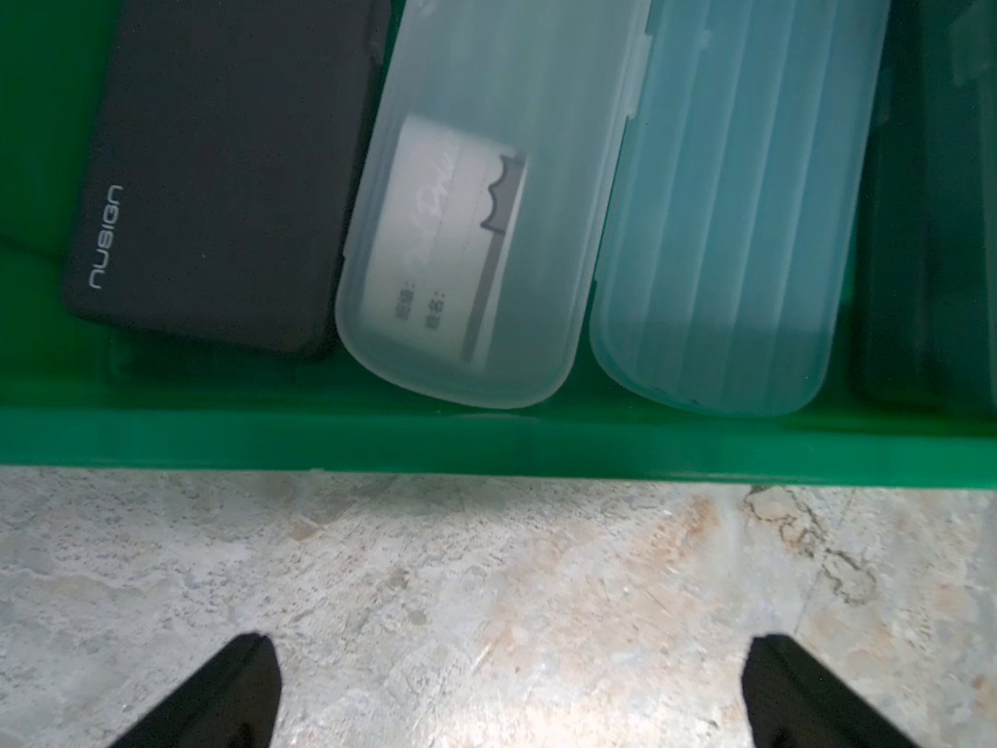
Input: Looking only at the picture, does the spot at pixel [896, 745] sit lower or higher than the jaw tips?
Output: Lower
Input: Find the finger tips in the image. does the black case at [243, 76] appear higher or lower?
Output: Higher
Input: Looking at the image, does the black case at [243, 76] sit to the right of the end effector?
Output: No
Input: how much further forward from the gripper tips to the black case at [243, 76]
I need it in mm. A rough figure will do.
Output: 98
